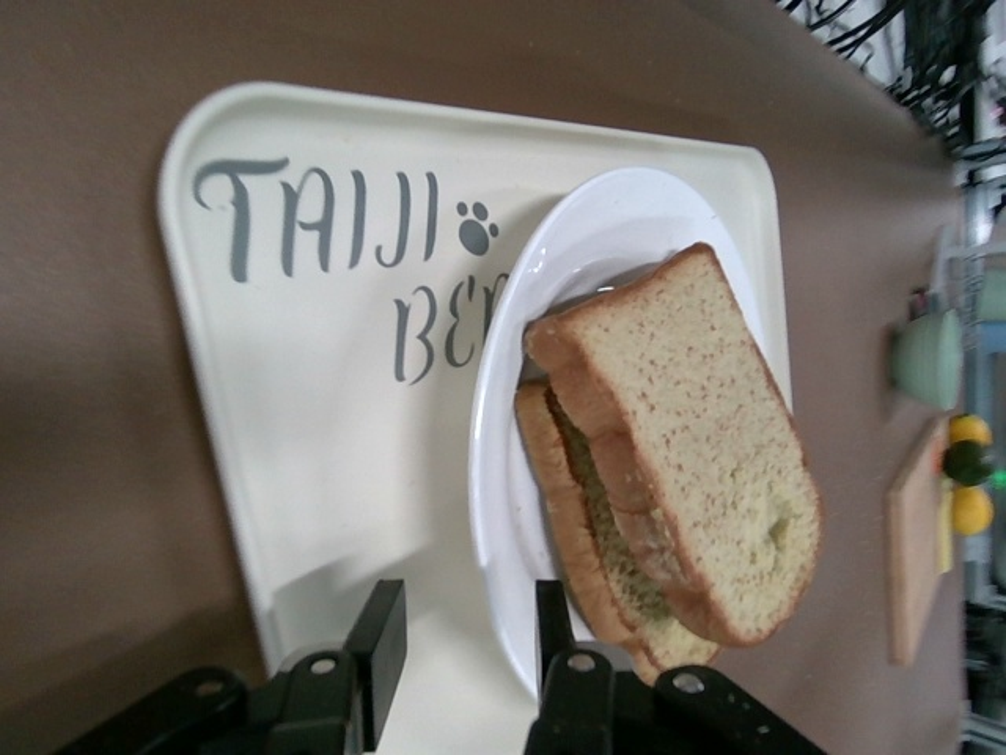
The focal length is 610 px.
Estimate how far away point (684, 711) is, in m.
0.101
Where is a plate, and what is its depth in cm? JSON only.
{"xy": [631, 219], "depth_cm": 24.6}
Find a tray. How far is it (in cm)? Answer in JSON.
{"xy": [348, 232], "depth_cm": 18.0}
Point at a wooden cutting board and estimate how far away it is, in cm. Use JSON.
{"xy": [920, 541], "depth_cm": 77.7}
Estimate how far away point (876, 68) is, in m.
0.653
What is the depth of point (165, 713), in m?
0.101
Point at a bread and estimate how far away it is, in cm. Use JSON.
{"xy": [654, 365], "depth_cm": 21.1}
